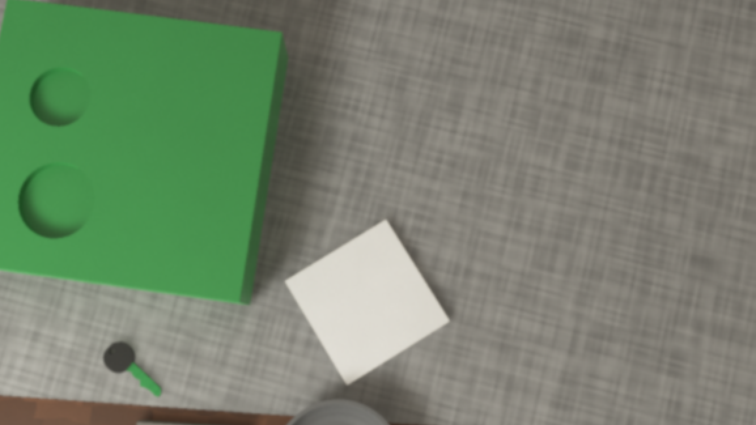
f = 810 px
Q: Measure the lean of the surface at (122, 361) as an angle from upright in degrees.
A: approx. 89 degrees
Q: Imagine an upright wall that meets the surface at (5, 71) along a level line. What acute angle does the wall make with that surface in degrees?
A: approx. 90 degrees
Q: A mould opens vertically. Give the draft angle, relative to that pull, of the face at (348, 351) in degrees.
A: approx. 90 degrees
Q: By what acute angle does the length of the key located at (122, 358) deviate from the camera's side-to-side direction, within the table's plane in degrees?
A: approx. 41 degrees
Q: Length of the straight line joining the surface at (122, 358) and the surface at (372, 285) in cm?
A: approx. 18.3 centimeters
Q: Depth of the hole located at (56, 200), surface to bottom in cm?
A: approx. 0.8 centimeters
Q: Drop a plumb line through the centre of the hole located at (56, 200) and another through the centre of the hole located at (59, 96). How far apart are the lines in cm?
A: approx. 7.1 centimeters
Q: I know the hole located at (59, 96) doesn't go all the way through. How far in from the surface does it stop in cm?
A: approx. 0.7 centimeters
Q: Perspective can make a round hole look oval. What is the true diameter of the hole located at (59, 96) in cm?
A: approx. 4.2 centimeters
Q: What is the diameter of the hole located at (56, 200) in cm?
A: approx. 5.1 centimeters
